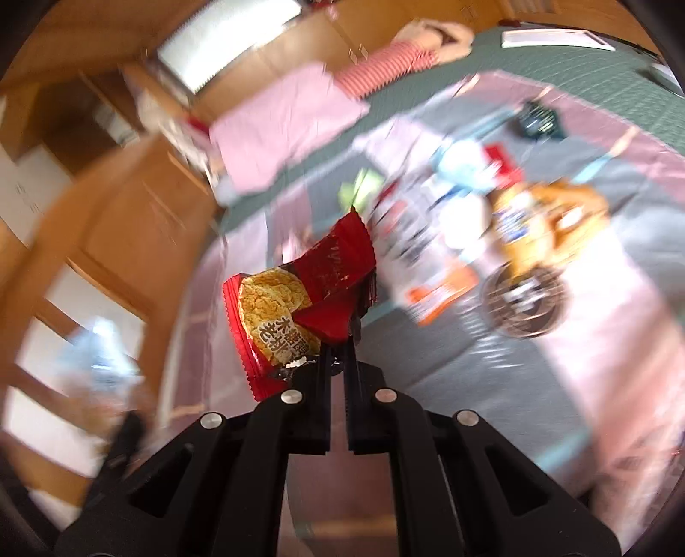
Q: Estimate how far the spot at (539,117) lies from the spot at (552,223) in the physical scene. Measure in metres.
A: 0.210 metres.
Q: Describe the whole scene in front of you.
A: My gripper is holding a red and yellow snack packet above a large surface covered with a pink and grey patterned cloth. Other colourful packets and a round brown object lie in a pile on the cloth. Behind them are a pink cushion-like item, a red striped item and wooden cabinets, with a wooden chair on the left.
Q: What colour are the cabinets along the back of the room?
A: The cabinets are a warm brown wood colour.
Q: camera to the spot at (539,117) distance pls
Measure in metres.
A: 0.229 metres.
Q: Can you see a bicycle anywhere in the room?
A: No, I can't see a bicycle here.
